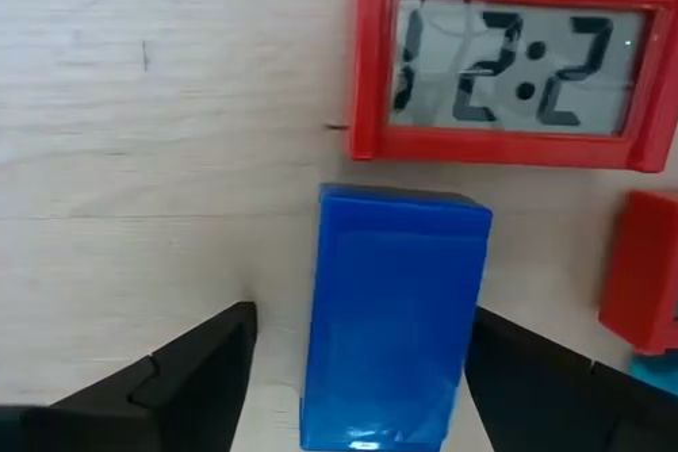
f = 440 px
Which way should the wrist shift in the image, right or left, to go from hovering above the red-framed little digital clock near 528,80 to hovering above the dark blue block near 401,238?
left

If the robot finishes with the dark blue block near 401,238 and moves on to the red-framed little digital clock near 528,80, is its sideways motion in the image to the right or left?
right

